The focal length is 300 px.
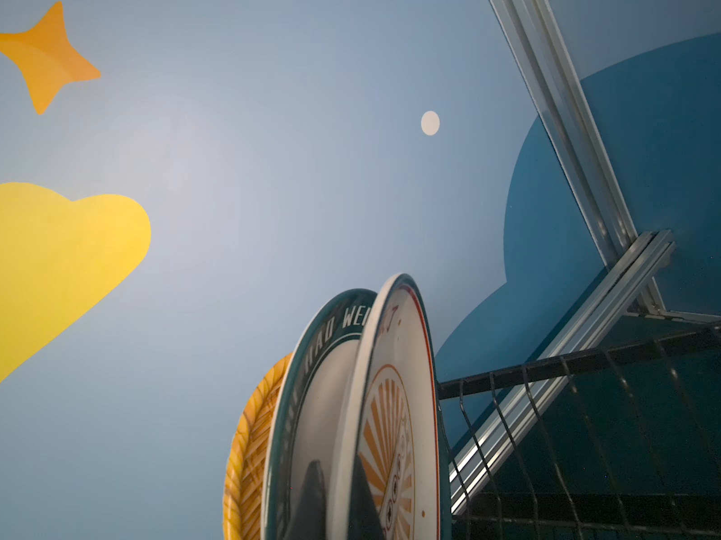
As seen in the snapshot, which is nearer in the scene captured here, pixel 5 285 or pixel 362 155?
pixel 5 285

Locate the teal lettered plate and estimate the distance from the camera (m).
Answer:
(317, 375), 0.138 m

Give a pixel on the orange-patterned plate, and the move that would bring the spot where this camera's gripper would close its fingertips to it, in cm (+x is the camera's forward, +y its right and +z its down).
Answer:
(250, 449), offset (5.7, -4.7, 2.8)

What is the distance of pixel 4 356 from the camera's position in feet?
0.702

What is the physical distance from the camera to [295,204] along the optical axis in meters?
0.315

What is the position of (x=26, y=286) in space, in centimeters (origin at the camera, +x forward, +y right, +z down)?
(22.1, -27.6, 1.2)

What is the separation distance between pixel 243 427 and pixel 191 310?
165 millimetres

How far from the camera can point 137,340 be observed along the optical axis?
0.835ft

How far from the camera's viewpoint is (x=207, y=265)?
279mm

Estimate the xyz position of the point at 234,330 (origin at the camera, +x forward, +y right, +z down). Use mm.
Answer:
(290, -129, 58)

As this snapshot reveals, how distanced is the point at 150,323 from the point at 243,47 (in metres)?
0.255

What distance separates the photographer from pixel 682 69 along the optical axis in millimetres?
363

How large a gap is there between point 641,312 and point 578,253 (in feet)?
0.365

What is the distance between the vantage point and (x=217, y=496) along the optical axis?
284 millimetres

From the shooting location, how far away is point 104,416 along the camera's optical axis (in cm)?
24.3

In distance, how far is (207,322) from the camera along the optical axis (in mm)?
279

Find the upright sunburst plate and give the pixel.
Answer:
[400,411]

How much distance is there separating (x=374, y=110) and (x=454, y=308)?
9.50 inches

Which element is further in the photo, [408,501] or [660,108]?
[660,108]

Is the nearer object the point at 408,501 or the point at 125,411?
the point at 408,501
